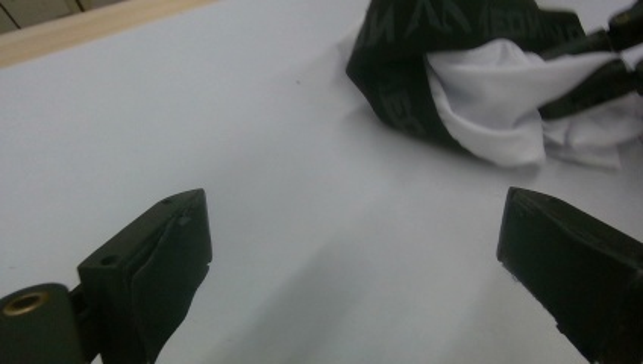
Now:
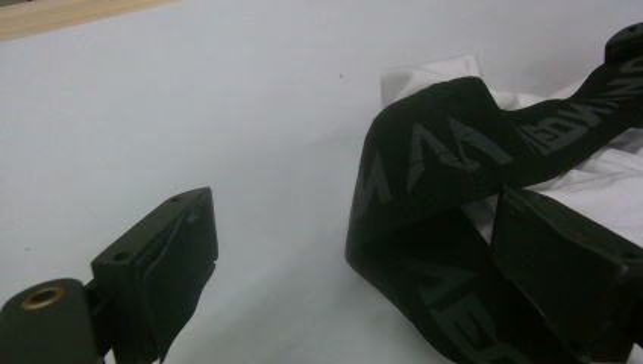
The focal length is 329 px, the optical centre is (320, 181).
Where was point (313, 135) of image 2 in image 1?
[277, 138]
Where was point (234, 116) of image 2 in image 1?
[202, 127]
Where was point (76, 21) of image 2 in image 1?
[44, 52]
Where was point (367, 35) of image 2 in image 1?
[323, 41]
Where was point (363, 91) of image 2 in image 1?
[321, 93]
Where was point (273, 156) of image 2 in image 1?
[241, 161]
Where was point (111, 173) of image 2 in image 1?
[90, 191]
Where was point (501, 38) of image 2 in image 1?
hidden
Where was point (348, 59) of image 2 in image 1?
[306, 65]
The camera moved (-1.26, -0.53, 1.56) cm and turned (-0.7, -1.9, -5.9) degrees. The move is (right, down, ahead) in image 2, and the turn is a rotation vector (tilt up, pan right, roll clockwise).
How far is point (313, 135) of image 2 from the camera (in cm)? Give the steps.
Match in image 1: (277, 138)
Lens distortion: small
Without the rotation = (277, 138) rotated by (0.7, 1.9, 5.9) degrees = (293, 130)
Disparity in x = 293 - 313 = -20 px
Pixels from centre = 293 - 320 = -27 px
Depth = (focal length * move right - pixels from centre * move ahead) / disparity = (329 * (-1.26) - (-27) * 1.56) / (-20) = (-414.54 - (-42.12)) / (-20) = -372.42 / (-20) = 18.6 cm
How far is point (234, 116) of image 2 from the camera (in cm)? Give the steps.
Match in image 1: (202, 127)
Lens distortion: small
Without the rotation = (202, 127) rotated by (0.7, 1.9, 5.9) degrees = (220, 112)
Disparity in x = 220 - 234 = -14 px
Pixels from centre = 220 - 320 = -100 px
Depth = (focal length * move right - pixels from centre * move ahead) / disparity = (329 * (-1.26) - (-100) * 1.56) / (-14) = (-414.54 - (-156)) / (-14) = -258.54 / (-14) = 18.5 cm
